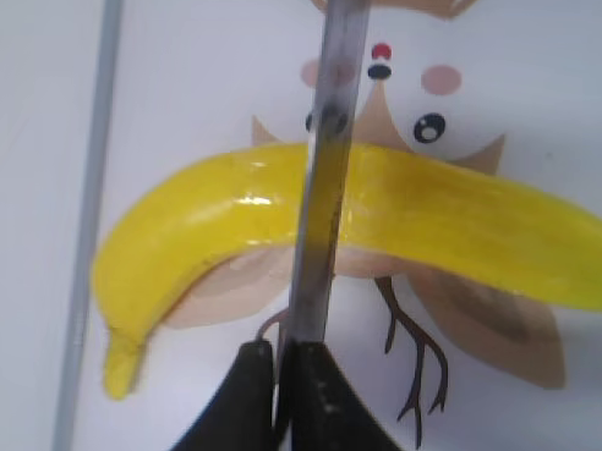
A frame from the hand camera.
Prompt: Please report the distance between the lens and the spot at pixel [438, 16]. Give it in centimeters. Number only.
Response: 22.2

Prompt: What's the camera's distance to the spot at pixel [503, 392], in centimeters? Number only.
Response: 20.6

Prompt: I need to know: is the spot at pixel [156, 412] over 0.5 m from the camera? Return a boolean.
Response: False

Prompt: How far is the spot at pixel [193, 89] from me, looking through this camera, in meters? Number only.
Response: 0.237

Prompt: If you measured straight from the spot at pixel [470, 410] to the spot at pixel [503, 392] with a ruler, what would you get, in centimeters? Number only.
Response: 1.2

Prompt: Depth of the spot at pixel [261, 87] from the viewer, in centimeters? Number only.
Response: 23.2

